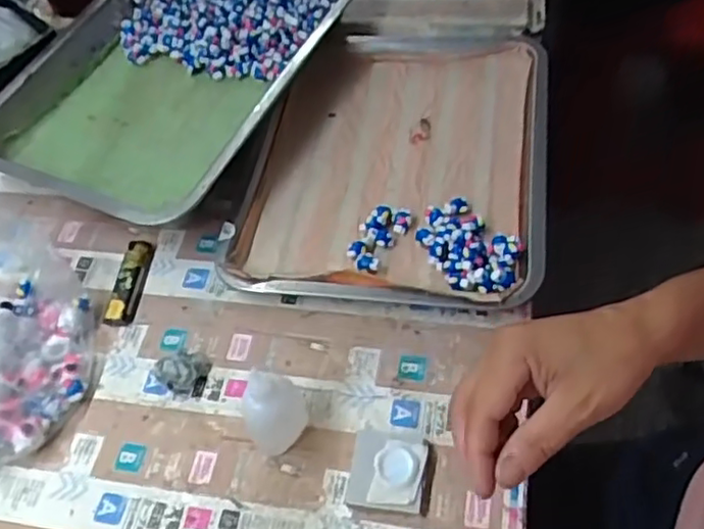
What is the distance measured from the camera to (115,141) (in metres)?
0.62

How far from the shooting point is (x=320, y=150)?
24.21 inches

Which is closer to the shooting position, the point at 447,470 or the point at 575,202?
the point at 447,470

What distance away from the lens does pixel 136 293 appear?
552 mm

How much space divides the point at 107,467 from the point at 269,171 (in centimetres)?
27.6

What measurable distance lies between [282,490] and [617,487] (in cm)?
27.2

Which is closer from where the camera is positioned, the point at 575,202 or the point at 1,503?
the point at 1,503

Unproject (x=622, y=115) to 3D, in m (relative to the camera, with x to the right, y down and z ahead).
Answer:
(0.449, -0.246, 1.126)

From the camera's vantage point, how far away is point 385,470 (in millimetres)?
446

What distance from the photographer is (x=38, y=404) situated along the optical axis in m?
0.50

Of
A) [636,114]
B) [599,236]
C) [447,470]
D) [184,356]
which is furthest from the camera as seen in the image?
[599,236]

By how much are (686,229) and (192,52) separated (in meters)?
1.05

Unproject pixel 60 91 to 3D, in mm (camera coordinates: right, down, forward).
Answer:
(-277, -164, 645)

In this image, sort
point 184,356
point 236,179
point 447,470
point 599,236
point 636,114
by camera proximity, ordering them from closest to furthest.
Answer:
point 447,470, point 184,356, point 236,179, point 636,114, point 599,236

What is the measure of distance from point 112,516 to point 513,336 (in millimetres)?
300

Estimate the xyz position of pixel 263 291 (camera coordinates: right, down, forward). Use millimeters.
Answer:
(-69, 21, 529)

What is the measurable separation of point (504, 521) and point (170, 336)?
0.925 ft

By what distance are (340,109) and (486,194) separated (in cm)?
15.8

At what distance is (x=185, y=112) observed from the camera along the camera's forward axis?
0.64 metres

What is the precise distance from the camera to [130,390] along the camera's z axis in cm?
51.4

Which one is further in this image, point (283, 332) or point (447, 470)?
point (283, 332)

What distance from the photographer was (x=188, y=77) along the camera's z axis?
2.124ft

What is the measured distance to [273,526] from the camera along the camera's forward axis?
447 millimetres
